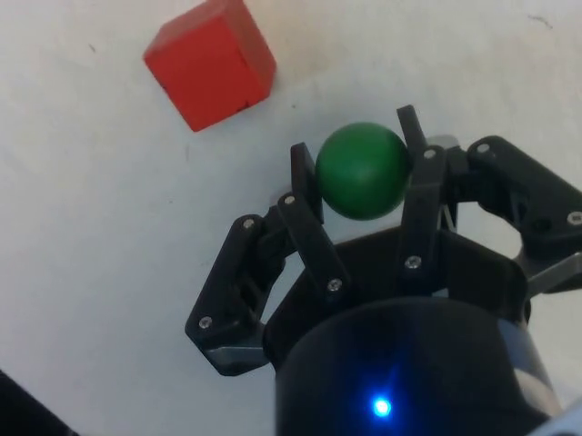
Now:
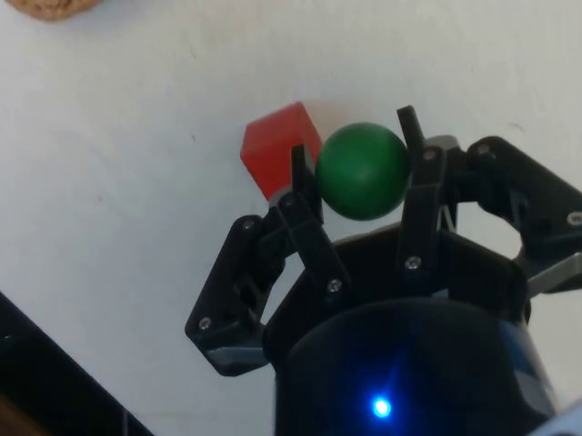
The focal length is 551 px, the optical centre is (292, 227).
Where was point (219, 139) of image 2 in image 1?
[130, 49]
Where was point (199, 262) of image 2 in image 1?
[125, 230]
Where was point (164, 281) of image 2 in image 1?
[83, 257]
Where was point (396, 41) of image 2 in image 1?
out of view
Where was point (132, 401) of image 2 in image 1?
[66, 412]
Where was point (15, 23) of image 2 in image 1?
out of view
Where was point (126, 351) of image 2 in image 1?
[50, 350]
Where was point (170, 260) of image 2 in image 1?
[87, 228]
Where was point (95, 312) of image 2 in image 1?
[3, 300]
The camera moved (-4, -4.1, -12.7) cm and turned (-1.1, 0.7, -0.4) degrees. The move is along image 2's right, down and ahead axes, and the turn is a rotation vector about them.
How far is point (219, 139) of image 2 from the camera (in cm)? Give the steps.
In image 1: (130, 49)
Lens distortion: small
Corrected for the turn = (130, 49) rotated by (1.1, -0.7, 0.4) degrees = (123, 35)
Shift in y = 35 - 139 = -104 px
Pixels from centre = 35 - 227 = -192 px
Depth = (focal length · move down - pixels from centre · move ahead) / shift = (551 · (-4.1) - (-192) · (-12.7)) / (-104) = (-2259.1 - 2438.4) / (-104) = -4697.5 / (-104) = 45.2 cm
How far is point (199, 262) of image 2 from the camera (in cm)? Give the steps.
In image 1: (125, 230)
Lens distortion: small
Corrected for the turn = (125, 230) rotated by (1.1, -0.7, 0.4) degrees = (118, 218)
Shift in x = 118 - 199 = -81 px
Pixels from centre = 118 - 292 = -174 px
Depth = (focal length · move right - pixels from centre · move ahead) / shift = (551 · (-4) - (-174) · (-12.7)) / (-81) = (-2204 - 2209.8) / (-81) = -4413.8 / (-81) = 54.5 cm
